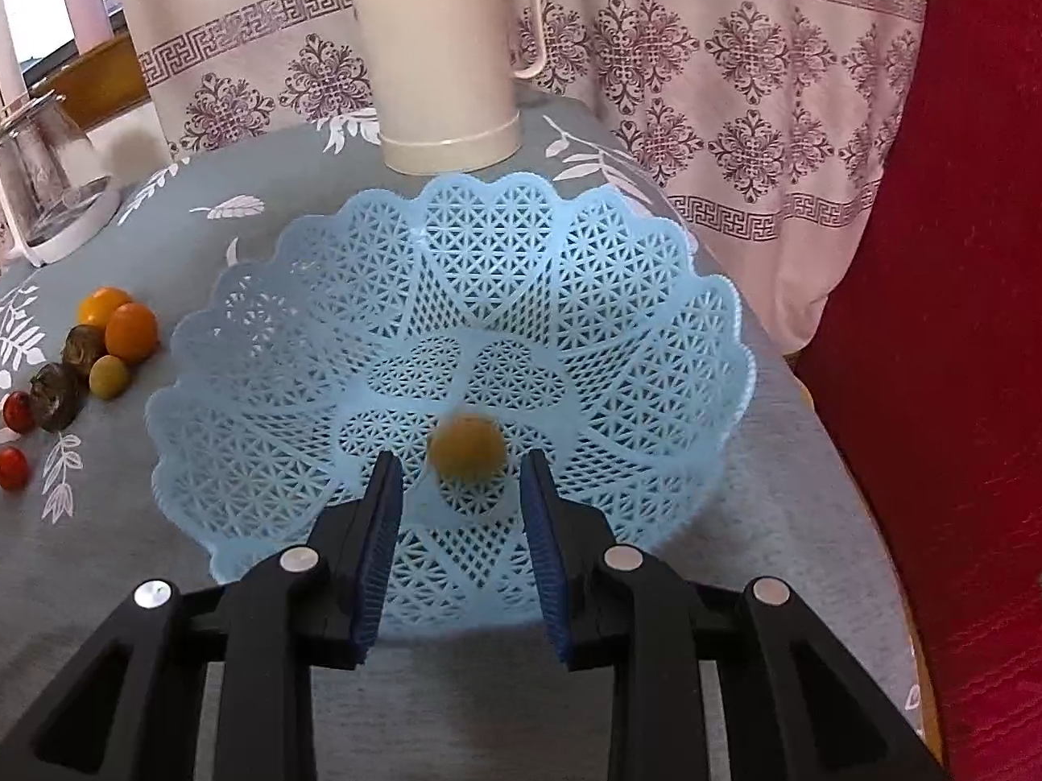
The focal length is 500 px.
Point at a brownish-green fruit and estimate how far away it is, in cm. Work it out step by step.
Pixel: (466, 448)
Endpoints: (426, 444), (508, 455)
Span in pixels = √((508 − 426)² + (455 − 444)²) = 83 px
Physical span ≈ 2.8 cm
Depth = focal length × physical span ÷ span in pixels = 500 × 2.8 ÷ 83 = 16.9 cm
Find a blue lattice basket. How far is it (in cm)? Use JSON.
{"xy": [547, 259], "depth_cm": 23.5}
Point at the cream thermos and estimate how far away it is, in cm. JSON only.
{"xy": [442, 34], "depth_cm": 31.7}
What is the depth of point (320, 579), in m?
0.073
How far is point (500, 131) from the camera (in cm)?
37.8
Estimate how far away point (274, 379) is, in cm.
20.8
